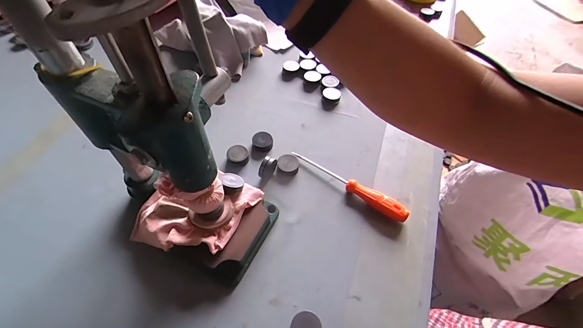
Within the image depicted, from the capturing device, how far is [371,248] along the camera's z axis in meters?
0.370

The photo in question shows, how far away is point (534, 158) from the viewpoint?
9.11 inches

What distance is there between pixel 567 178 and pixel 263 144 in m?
0.346

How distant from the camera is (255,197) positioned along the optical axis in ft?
1.216

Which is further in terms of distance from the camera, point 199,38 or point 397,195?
point 397,195

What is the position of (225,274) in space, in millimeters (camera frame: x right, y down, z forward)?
(-78, 130, 337)

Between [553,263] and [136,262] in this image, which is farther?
[553,263]

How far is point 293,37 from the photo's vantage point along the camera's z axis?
226 millimetres

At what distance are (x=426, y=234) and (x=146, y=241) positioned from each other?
0.357 meters

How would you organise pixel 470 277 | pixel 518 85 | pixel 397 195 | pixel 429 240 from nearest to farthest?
pixel 518 85 < pixel 429 240 < pixel 397 195 < pixel 470 277

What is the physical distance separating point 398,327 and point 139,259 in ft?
1.022

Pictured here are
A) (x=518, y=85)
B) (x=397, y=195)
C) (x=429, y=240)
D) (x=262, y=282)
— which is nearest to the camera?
(x=518, y=85)

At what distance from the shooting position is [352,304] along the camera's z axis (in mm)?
331

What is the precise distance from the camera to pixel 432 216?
39.9cm

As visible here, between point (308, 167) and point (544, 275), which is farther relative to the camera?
point (544, 275)

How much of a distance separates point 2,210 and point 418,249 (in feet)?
1.773

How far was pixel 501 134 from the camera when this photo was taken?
23.8 centimetres

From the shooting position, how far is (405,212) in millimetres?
383

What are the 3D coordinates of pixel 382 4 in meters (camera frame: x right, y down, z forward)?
(0.070, -0.123, 0.221)

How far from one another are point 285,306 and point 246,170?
20.2 centimetres

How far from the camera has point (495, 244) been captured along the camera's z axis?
23.25 inches

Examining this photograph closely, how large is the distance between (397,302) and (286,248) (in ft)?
0.465

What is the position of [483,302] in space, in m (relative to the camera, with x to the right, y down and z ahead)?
(0.444, 0.320, 0.665)
